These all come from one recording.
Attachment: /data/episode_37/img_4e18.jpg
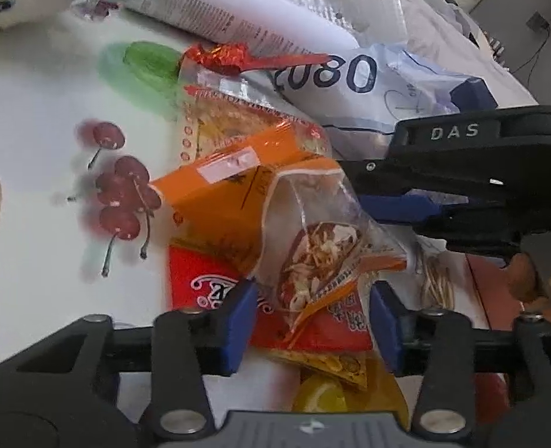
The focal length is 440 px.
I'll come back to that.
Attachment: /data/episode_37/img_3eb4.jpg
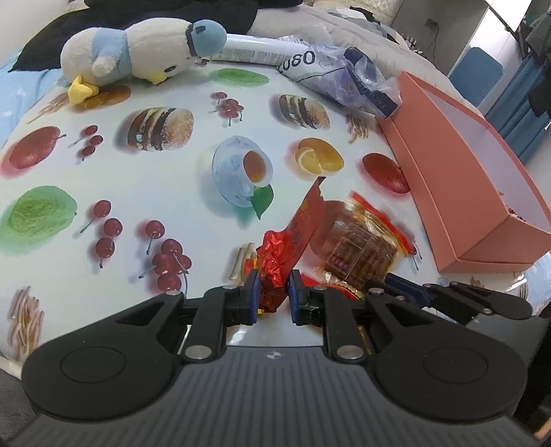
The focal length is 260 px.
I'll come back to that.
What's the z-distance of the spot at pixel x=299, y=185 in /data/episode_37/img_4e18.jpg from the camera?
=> It's about 0.174 m away.
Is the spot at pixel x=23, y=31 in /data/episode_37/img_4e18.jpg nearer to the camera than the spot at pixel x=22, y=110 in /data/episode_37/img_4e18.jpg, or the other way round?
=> I'd say the spot at pixel x=22, y=110 in /data/episode_37/img_4e18.jpg.
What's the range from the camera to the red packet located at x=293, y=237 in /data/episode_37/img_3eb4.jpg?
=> Approximately 0.155 m.
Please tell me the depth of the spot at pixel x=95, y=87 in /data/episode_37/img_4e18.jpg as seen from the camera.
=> About 0.226 m from the camera.
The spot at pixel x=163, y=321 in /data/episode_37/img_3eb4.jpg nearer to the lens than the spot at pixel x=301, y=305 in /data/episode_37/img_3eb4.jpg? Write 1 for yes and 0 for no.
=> 1
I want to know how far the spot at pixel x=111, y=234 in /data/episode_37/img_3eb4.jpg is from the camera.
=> Estimated at 0.191 m.
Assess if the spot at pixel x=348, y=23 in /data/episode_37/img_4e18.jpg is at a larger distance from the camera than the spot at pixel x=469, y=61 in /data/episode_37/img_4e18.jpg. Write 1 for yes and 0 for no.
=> 0
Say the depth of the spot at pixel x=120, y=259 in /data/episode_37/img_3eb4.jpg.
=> Approximately 0.181 m.
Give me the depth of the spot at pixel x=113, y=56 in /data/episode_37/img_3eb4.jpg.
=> Approximately 0.249 m.
